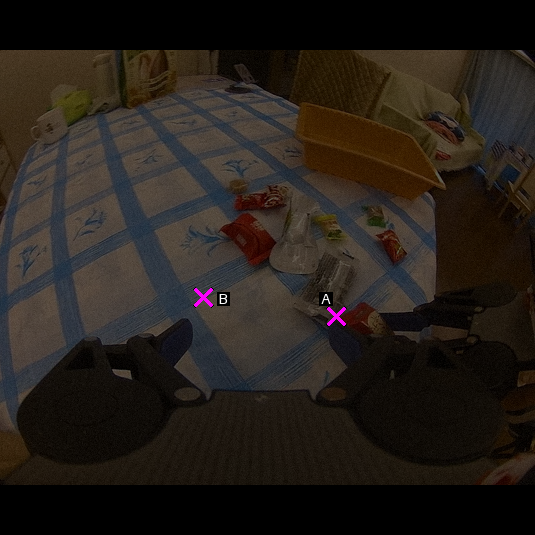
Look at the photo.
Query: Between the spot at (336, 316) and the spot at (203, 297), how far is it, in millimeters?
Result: 130
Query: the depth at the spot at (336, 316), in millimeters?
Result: 223
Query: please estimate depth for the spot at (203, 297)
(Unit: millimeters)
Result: 241
